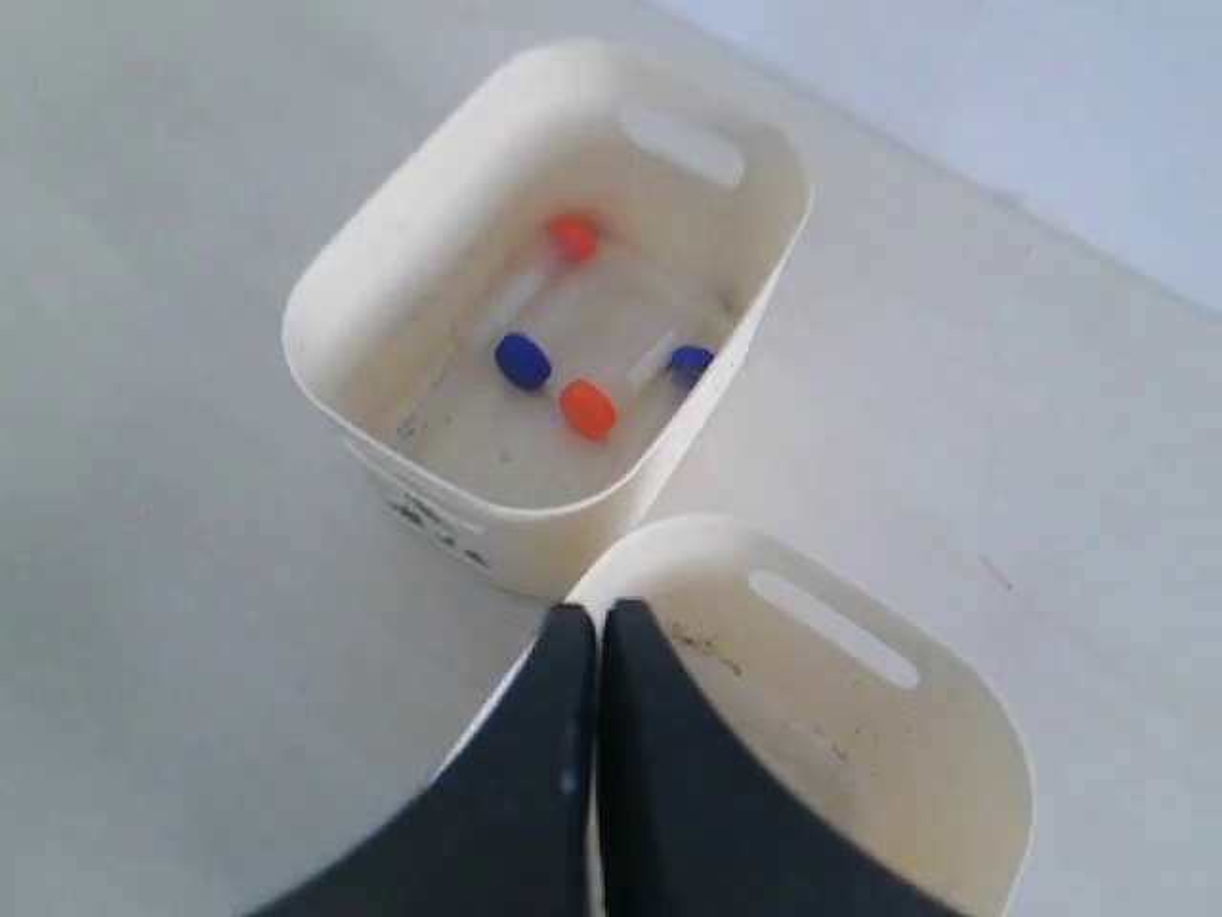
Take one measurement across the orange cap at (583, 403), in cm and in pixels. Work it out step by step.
Physical span: about 3.6 cm
Edge pixels: (566, 386), (610, 431)
Span in pixels = sqrt((610 - 566)^2 + (431 - 386)^2) = 63 px
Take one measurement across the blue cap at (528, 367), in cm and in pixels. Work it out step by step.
Physical span: about 3.6 cm
Edge pixels: (501, 340), (544, 383)
Span in pixels = sqrt((544 - 501)^2 + (383 - 340)^2) = 61 px
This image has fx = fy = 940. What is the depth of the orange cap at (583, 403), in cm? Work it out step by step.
Distance = focal length * physical span / span in pixels = 940 * 3.6 / 63 = 53.7 cm
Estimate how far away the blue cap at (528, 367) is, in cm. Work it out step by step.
Distance = focal length * physical span / span in pixels = 940 * 3.6 / 61 = 55.5 cm
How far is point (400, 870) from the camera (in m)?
0.063
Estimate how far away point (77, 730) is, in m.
0.471
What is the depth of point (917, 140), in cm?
63.7
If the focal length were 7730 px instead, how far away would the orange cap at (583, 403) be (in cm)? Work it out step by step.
Distance = focal length * physical span / span in pixels = 7730 * 3.6 / 63 = 441.7 cm
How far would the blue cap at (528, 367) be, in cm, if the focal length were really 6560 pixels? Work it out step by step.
Distance = focal length * physical span / span in pixels = 6560 * 3.6 / 61 = 387.1 cm
